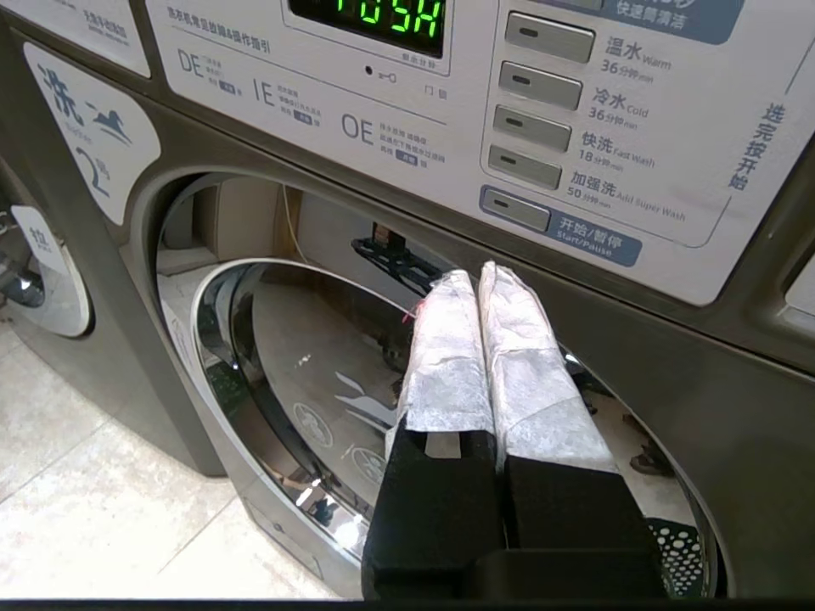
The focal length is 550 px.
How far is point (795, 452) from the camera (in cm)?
23.1
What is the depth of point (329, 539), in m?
0.664
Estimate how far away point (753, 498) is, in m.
0.263
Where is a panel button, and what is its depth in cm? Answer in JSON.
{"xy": [566, 41], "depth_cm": 17.0}
